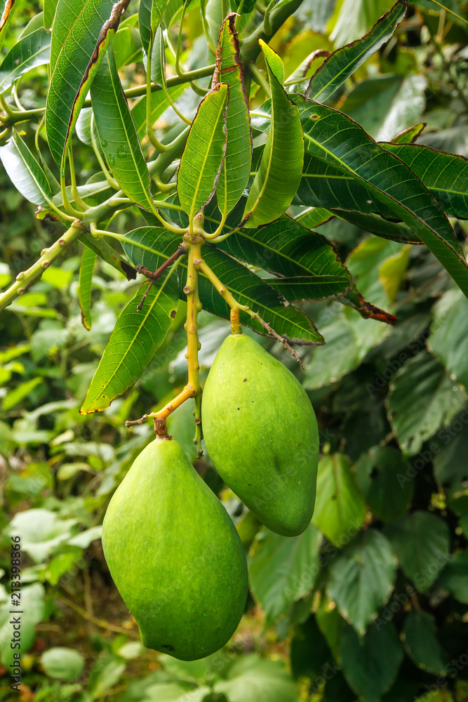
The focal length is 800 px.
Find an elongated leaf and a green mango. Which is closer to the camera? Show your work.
Elongated leaf: at (232, 281), depth ≈ 52.4 cm
Green mango: at (174, 555), depth ≈ 42.2 cm
Depths: 42.2 < 52.4
Answer: green mango
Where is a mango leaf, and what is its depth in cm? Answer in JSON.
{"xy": [234, 118], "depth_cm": 44.1}
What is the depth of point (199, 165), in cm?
45.7
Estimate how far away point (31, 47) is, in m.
0.595
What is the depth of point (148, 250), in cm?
50.2
